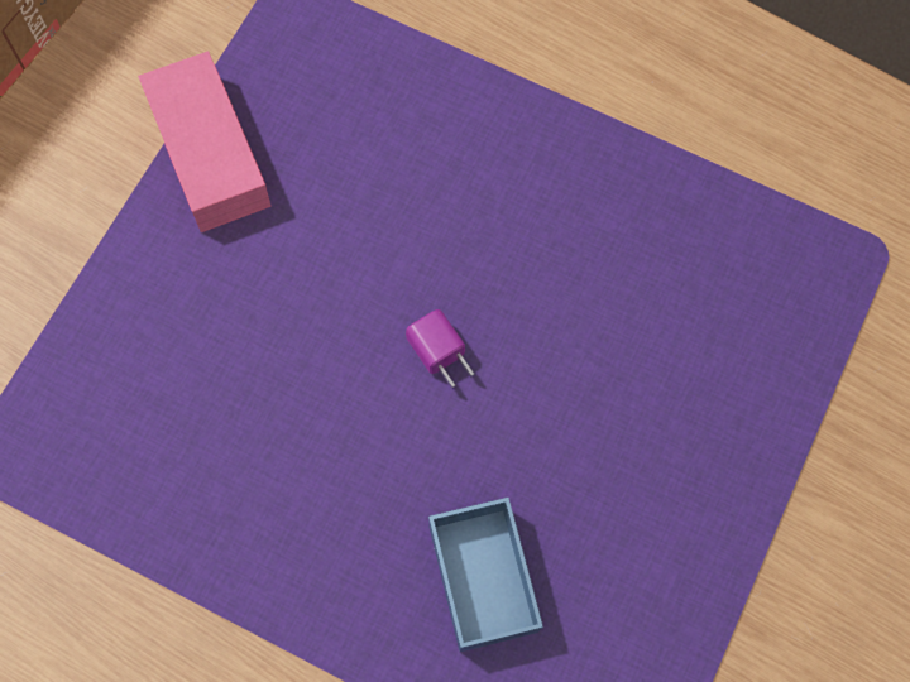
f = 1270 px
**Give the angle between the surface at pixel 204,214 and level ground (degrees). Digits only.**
89

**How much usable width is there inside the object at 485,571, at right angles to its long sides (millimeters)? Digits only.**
40

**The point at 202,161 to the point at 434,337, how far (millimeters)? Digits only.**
171

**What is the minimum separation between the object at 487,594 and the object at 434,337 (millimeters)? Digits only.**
71

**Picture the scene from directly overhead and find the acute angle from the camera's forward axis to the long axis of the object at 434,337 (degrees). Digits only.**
37

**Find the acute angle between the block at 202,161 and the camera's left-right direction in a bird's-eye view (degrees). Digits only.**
67

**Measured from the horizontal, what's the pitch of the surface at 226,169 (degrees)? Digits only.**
0

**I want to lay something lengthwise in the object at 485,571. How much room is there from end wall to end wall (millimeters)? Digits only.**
66

